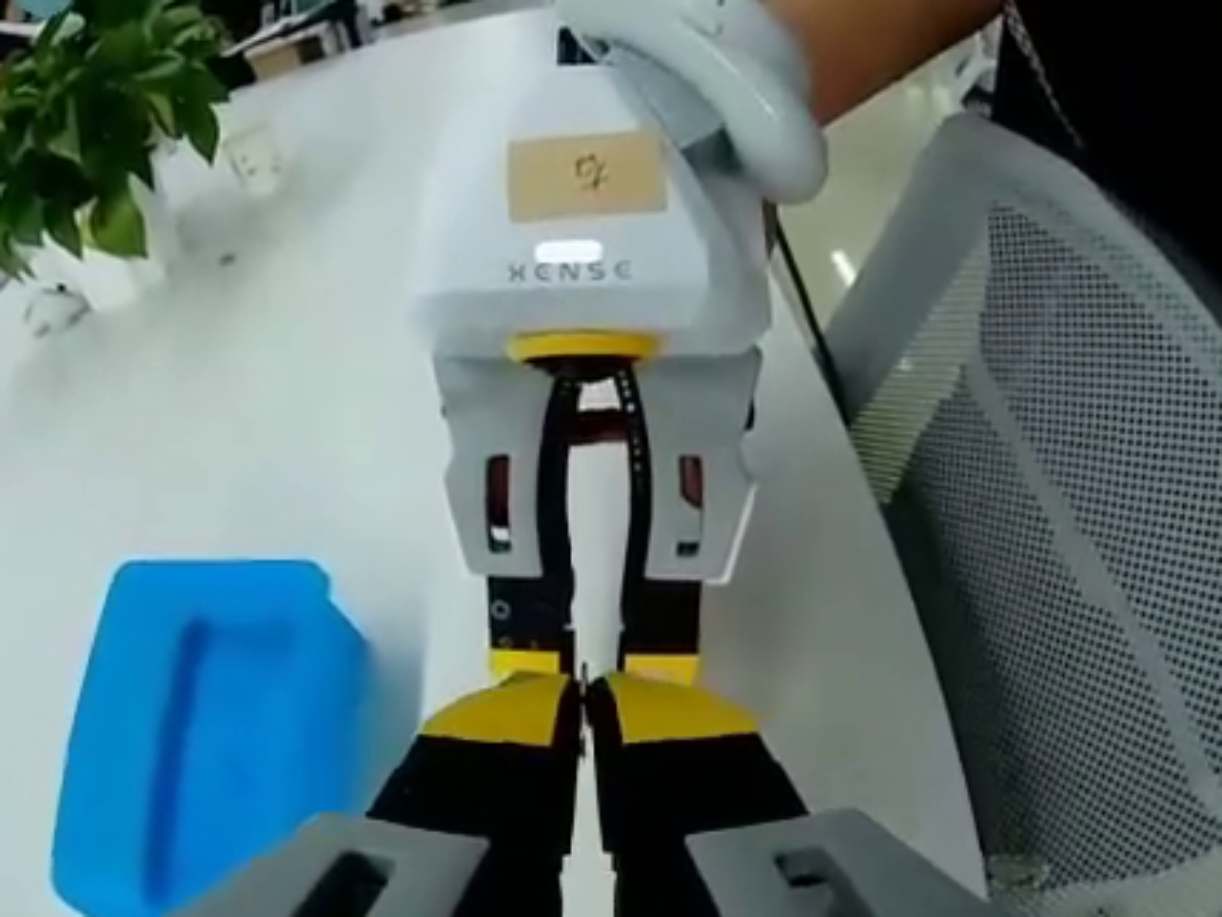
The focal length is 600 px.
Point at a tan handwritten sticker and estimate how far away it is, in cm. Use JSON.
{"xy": [586, 172], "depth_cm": 9.0}
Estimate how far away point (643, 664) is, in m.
0.154
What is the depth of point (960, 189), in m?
0.233
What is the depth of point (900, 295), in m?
0.281
